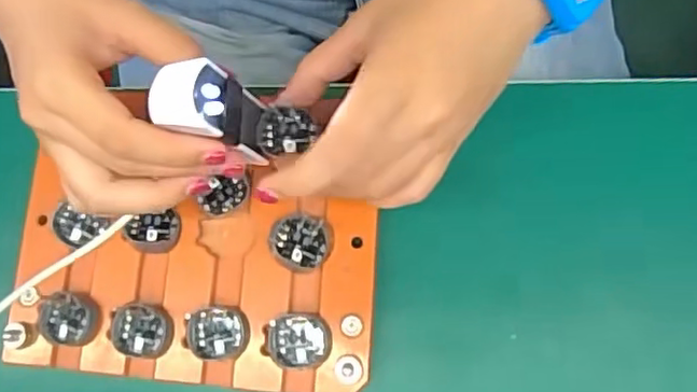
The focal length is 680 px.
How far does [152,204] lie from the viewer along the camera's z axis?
0.285 m

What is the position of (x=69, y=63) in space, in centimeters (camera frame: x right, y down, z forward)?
(-11.1, -5.3, 25.5)

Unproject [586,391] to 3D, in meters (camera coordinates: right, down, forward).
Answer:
(0.110, 0.091, 0.344)

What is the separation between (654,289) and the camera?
13.78 inches

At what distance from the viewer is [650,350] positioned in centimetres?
34.7

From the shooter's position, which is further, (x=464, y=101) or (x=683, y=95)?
(x=683, y=95)

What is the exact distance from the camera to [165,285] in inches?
13.60

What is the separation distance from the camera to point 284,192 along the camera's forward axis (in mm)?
263

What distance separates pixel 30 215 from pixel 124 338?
0.282 feet

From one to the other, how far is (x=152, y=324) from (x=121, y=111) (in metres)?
0.127

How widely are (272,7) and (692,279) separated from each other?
304 millimetres

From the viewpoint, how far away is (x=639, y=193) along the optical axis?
0.357m

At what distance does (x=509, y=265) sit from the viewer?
352 mm

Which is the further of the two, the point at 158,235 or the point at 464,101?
the point at 158,235

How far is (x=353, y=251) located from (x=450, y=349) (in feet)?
0.224

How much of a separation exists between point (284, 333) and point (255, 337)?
0.051ft

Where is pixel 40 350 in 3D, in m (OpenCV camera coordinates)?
(-0.159, 0.079, 0.342)

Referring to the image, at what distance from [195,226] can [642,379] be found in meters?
0.229

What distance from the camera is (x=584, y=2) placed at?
0.276 metres

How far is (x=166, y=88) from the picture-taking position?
25.4cm

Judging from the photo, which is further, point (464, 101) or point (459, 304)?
point (459, 304)
